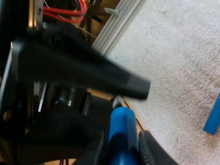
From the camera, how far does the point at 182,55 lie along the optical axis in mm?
388

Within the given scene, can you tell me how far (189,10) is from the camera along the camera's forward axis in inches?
15.95

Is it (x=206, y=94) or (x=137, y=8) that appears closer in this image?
(x=206, y=94)

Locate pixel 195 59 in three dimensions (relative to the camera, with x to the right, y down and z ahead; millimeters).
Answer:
(144, -46, 367)

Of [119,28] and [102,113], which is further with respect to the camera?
[119,28]

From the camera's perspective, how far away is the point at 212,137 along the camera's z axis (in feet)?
1.021

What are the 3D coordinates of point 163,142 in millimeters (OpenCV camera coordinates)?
(90, 100, 371)

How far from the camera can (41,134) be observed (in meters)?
0.140

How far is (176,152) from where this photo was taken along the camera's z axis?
34.9 centimetres

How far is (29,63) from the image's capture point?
11.2 cm

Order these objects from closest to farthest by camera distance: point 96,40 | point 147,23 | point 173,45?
point 173,45, point 147,23, point 96,40

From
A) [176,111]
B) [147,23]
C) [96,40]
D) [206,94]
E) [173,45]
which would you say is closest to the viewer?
[206,94]

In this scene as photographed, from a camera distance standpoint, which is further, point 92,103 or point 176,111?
point 92,103

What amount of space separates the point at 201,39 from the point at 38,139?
327 millimetres

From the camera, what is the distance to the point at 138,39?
495 mm

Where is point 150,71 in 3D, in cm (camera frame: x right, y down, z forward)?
(8.0, -3.0, 44.0)

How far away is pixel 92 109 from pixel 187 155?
7.58 inches

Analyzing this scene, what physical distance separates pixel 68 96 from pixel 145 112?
0.155 meters

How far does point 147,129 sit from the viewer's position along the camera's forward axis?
40.6 centimetres

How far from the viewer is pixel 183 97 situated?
0.365 meters

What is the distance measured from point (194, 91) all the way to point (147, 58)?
141mm

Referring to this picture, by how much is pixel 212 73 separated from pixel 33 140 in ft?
0.964

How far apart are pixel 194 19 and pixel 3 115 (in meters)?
0.367
